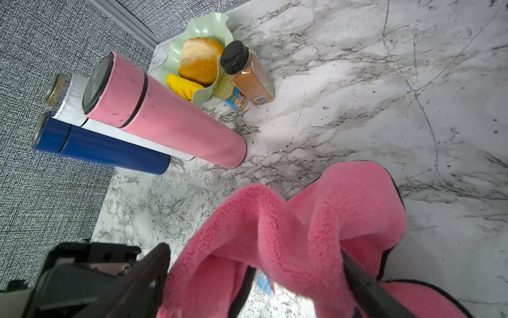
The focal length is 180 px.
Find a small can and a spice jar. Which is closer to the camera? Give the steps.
Small can: at (226, 92), depth ~ 32.6 cm
Spice jar: at (249, 76), depth ~ 26.7 cm
Depths: 26.7 < 32.6
Answer: spice jar
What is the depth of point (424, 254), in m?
0.182
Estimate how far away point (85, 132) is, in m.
0.310
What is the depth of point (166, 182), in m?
0.438
